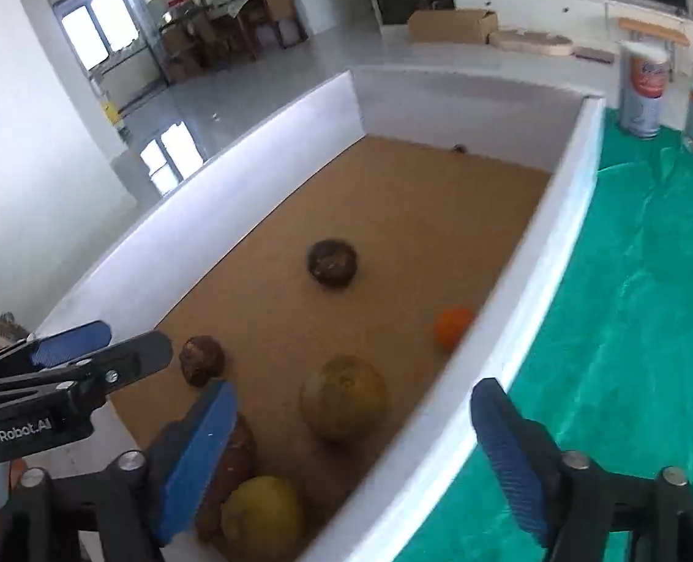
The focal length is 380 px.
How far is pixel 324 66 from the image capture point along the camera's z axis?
2612mm

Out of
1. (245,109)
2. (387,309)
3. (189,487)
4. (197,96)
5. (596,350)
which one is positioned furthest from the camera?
(197,96)

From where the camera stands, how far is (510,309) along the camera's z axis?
0.464ft

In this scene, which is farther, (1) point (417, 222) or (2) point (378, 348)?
(1) point (417, 222)

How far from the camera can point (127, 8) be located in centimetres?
341.6

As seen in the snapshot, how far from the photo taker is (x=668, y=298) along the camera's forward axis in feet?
0.691

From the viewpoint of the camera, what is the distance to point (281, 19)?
3.367 metres

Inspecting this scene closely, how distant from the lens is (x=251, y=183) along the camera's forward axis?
377 millimetres

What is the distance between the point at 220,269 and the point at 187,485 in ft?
1.014

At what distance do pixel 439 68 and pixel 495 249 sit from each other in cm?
21.0

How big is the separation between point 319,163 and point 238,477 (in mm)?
356

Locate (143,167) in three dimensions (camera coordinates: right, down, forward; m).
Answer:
(-1.433, -0.804, 2.297)

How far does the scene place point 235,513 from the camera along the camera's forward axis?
16.1 cm

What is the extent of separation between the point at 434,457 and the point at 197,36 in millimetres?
4959

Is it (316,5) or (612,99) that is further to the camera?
(316,5)

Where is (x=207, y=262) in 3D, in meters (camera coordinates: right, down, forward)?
(-0.142, -0.020, 0.368)

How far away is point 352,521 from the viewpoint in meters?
0.105

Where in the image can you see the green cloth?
(682, 353)
